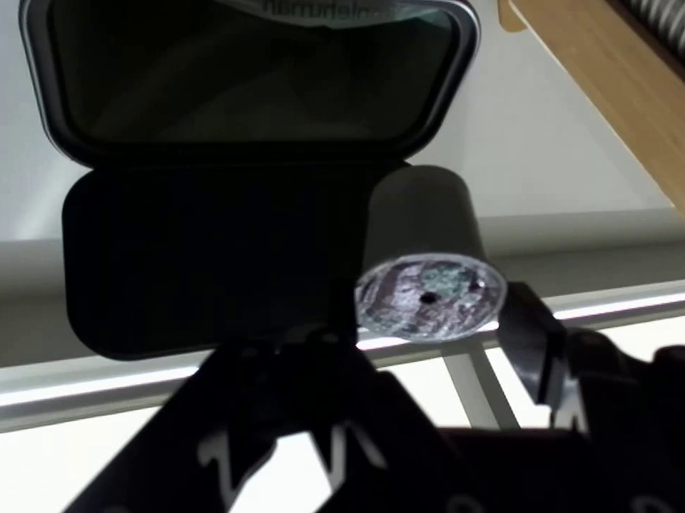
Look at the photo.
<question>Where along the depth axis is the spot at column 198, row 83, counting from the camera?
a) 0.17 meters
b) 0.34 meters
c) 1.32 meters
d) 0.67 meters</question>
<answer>b)</answer>
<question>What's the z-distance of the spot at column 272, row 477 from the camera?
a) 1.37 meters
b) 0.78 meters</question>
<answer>b)</answer>
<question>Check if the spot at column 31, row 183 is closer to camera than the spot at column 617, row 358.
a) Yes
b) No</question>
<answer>b)</answer>
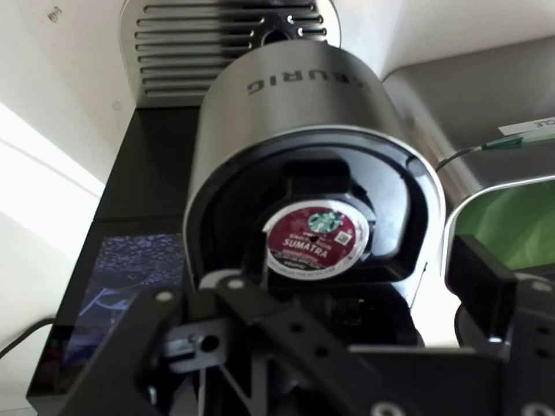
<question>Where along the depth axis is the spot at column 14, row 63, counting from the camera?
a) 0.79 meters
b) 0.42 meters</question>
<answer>b)</answer>
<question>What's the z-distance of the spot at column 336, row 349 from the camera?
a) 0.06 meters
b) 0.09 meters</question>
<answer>b)</answer>
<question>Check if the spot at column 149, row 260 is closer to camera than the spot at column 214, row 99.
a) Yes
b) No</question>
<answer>b)</answer>
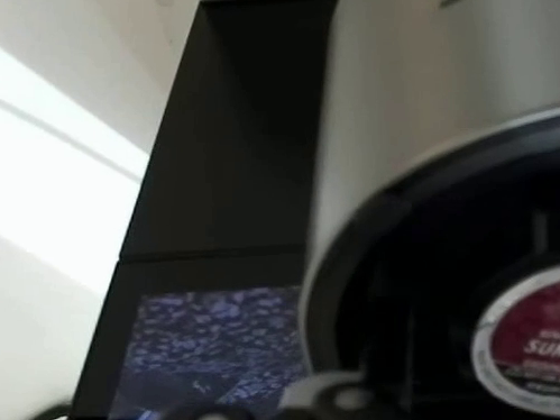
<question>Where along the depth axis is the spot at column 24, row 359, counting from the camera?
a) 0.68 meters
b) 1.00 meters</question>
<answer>a)</answer>
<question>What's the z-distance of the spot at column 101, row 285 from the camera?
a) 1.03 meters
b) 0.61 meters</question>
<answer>b)</answer>
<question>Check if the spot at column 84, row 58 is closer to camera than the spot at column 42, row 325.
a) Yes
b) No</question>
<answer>a)</answer>
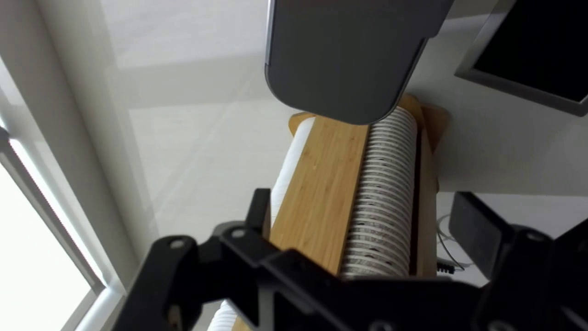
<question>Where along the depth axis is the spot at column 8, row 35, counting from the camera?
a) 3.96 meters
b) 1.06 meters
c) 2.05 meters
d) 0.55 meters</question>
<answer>d)</answer>
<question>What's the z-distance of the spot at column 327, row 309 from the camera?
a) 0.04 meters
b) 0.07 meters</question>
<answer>b)</answer>
